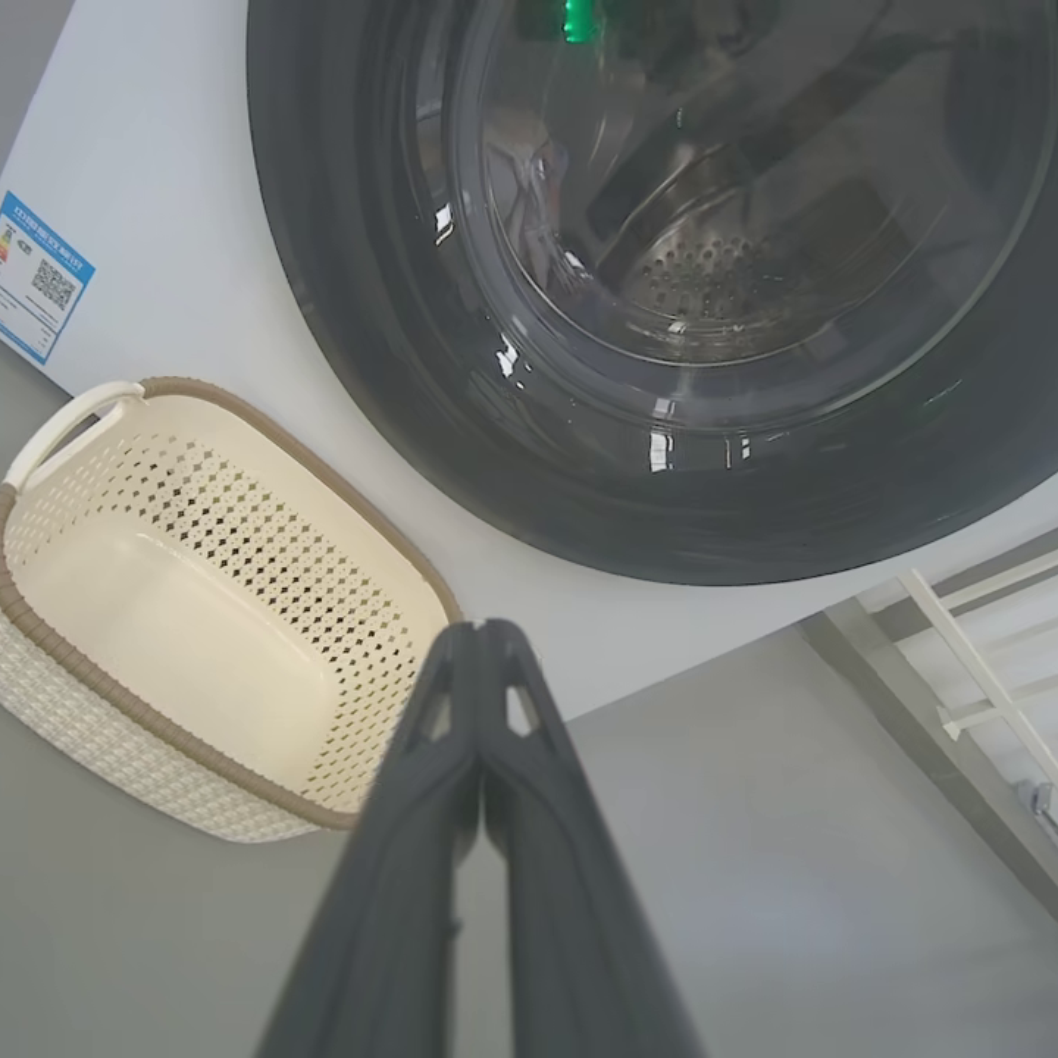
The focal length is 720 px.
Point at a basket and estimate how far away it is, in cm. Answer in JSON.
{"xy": [210, 612], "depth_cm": 52.7}
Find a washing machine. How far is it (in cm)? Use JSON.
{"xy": [739, 296], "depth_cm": 40.3}
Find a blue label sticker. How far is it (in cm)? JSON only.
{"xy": [34, 274], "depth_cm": 44.5}
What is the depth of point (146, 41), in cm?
34.6
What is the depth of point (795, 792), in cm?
108.5
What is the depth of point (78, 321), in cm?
46.0
